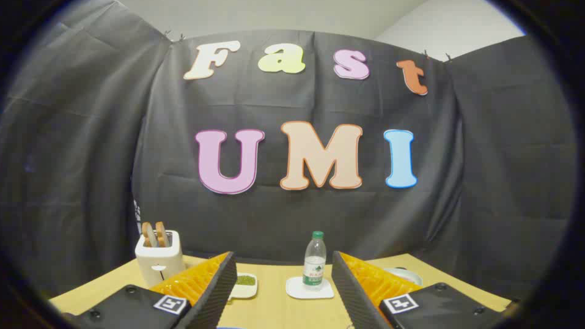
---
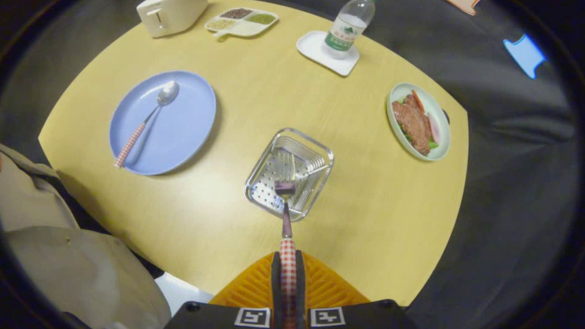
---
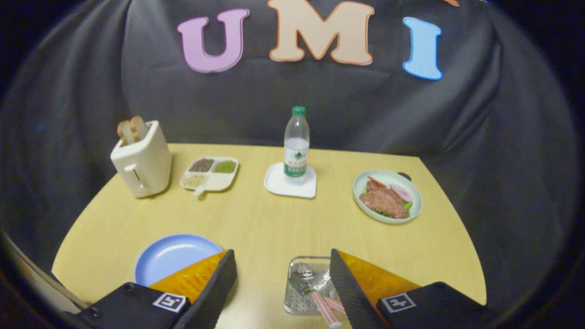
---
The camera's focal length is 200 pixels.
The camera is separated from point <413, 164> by 0.626 metres.
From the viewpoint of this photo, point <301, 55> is 0.538 metres away.
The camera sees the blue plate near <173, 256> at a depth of 0.312 metres.
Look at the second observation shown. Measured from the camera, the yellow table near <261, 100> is 0.342 metres away.
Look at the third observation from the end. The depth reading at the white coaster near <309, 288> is 0.481 metres.
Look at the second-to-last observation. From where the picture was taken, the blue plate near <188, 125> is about 0.303 metres away.
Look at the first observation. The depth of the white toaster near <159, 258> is 0.362 metres.
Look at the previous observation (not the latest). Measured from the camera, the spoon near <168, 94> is 0.300 metres away.
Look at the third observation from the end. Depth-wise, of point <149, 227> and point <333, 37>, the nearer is point <149, 227>.
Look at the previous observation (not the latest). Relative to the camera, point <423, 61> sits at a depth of 0.431 metres.
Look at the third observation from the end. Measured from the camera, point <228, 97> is 0.786 metres away.
